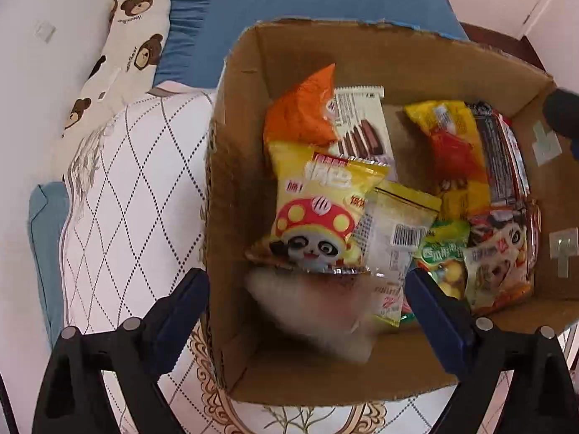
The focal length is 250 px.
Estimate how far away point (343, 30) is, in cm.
14.6
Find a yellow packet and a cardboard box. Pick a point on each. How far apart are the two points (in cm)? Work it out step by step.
Yellow packet: at (321, 190), depth ≈ 15.0 cm
Cardboard box: at (258, 364), depth ≈ 13.4 cm
Gap in the image plane ≈ 11.8 cm
Depth gap = 15.0 - 13.4 = 1.6 cm
Total distance = √(gap in the image plane² + depth gap²) = √(11.8² + 1.6²) = 11.9 cm
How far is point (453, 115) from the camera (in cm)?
20.4
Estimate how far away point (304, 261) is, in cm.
15.5
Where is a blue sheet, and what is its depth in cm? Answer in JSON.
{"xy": [217, 0], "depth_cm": 77.0}
